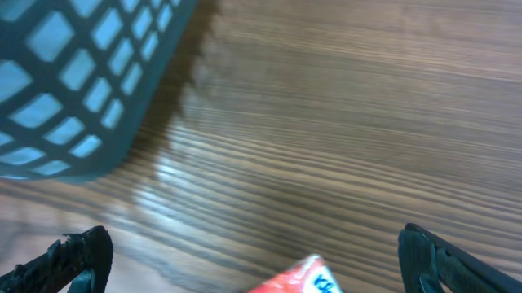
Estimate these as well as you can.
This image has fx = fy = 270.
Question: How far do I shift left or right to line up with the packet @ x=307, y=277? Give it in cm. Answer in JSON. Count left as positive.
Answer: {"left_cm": -2.8}

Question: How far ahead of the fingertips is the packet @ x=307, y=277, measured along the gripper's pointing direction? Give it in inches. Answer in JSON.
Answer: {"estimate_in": 1.4}

